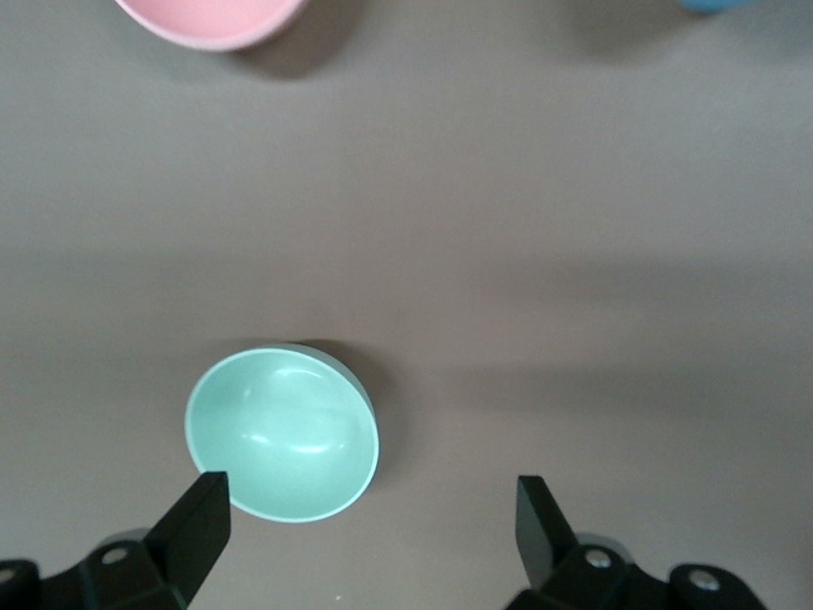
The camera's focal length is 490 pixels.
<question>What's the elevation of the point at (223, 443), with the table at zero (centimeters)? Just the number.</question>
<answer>3</answer>
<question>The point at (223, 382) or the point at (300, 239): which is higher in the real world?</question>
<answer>point at (223, 382)</answer>
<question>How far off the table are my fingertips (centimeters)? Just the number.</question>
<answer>20</answer>
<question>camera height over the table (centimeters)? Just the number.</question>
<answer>34</answer>
